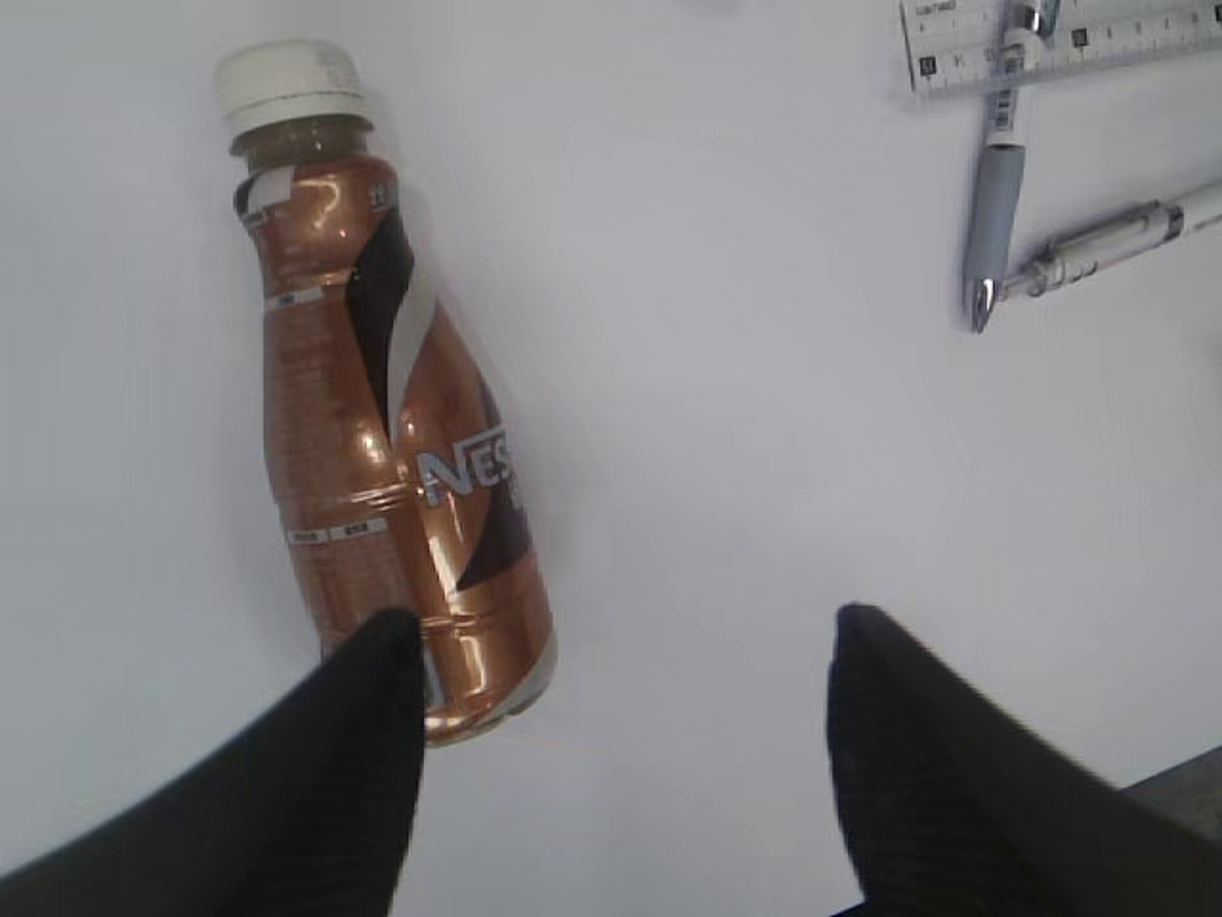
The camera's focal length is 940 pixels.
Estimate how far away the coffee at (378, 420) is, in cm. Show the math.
Real size ~ 16.2 cm
Endpoints: (280, 41), (461, 740)
Size in pixels = sqrt((461 - 280)**2 + (740 - 41)**2) = 722 px
Distance = focal length * real size / size in pixels = 940 * 16.2 / 722 = 21.1 cm
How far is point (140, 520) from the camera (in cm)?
25.3
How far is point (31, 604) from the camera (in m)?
0.250
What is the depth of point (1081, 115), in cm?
29.1
